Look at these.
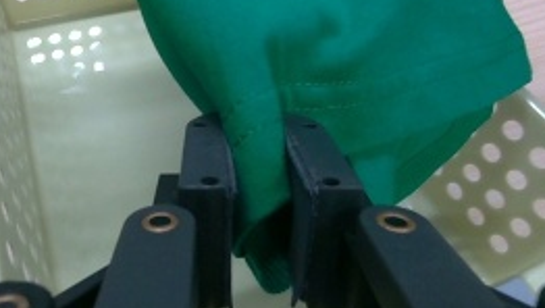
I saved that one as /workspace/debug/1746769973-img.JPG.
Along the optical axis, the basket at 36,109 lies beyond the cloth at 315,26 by 11 cm.
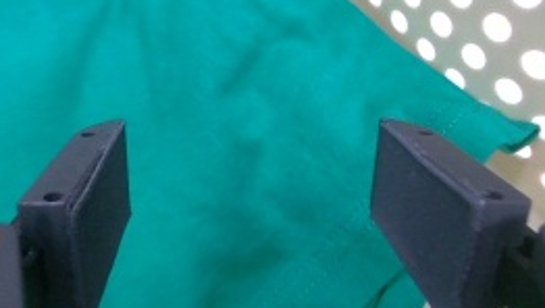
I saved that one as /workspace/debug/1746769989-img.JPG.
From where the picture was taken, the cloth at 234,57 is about 16 cm away.
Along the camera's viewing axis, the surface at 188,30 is 16 cm out.
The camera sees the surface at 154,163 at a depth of 16 cm.
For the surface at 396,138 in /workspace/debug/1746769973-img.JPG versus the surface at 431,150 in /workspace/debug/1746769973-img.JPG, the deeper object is the surface at 431,150 in /workspace/debug/1746769973-img.JPG.
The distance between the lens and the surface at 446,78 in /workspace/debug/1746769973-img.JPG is 16 cm.
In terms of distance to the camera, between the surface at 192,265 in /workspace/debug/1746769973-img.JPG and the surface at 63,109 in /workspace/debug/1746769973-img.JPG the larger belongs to the surface at 63,109 in /workspace/debug/1746769973-img.JPG.
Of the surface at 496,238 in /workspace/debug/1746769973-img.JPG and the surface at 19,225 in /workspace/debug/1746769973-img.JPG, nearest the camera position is the surface at 19,225 in /workspace/debug/1746769973-img.JPG.
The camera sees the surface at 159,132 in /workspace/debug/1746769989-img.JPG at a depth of 16 cm.
